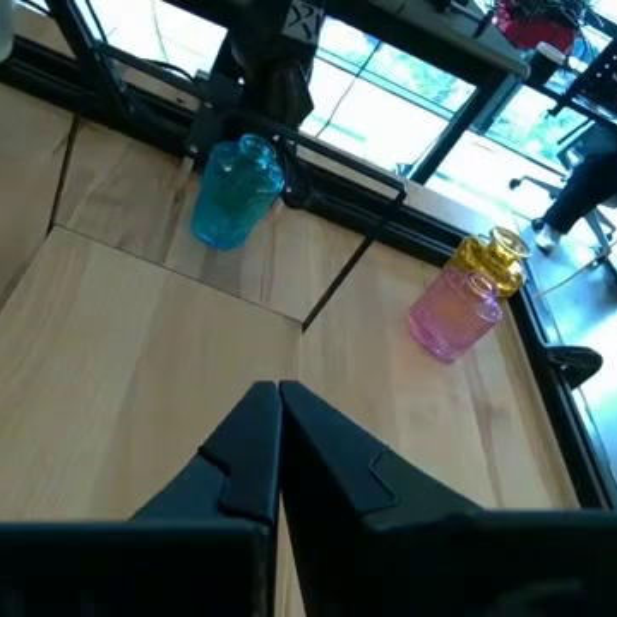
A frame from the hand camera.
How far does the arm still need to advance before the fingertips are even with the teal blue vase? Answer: 0.388 m.
